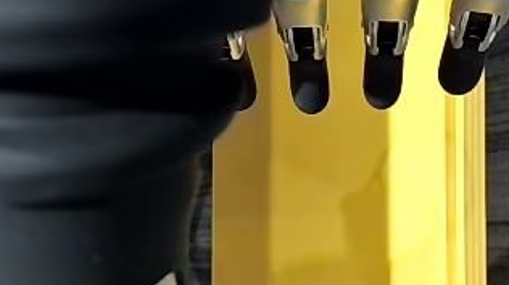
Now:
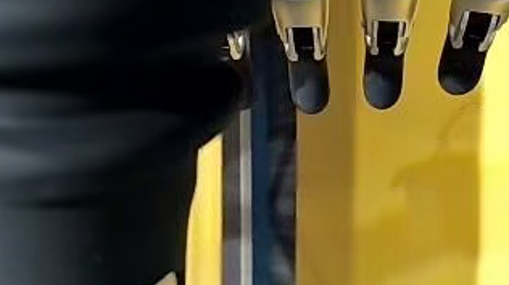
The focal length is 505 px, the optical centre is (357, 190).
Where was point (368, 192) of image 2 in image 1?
[282, 222]
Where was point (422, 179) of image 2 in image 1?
[334, 207]
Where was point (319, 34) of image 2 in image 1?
on the gripper
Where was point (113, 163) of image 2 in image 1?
on the gripper
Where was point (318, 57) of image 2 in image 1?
on the gripper
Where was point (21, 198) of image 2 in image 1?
on the gripper
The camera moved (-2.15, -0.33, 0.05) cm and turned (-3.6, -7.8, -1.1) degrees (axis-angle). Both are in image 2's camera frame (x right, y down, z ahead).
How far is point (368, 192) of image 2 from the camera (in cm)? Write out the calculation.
Same point in image 1: (282, 222)
Lens distortion: small
Corrected for the turn = (282, 222) rotated by (3.6, 7.8, 1.1) degrees = (351, 189)
Disparity in x = 351 - 368 = -17 px
Pixels from centre = 351 - 357 = -6 px
Depth = (focal length * move right - pixels from centre * move ahead) / disparity = (505 * (-2.15) - (-6) * 0.05) / (-17) = (-1085.75 - (-0.3)) / (-17) = -1085.45 / (-17) = 63.9 cm
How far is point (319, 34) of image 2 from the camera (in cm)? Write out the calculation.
Same point in image 1: it moves with the camera, so can't triangulate
Depth by eye: about 15.8 cm
